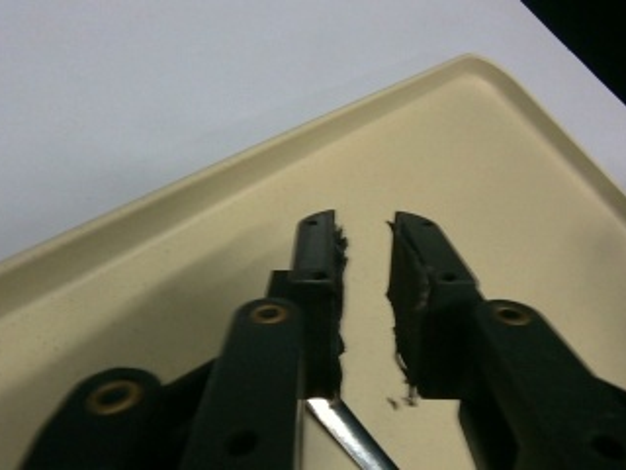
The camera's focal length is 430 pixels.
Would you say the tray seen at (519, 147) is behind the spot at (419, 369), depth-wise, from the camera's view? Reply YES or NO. YES
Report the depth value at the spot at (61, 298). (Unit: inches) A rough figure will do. 4 inches
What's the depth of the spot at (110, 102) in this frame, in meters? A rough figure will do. 0.14 meters
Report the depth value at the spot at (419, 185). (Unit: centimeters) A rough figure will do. 19 centimeters
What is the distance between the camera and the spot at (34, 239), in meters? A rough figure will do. 0.11 meters
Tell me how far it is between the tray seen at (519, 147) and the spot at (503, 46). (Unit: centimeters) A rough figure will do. 13 centimeters
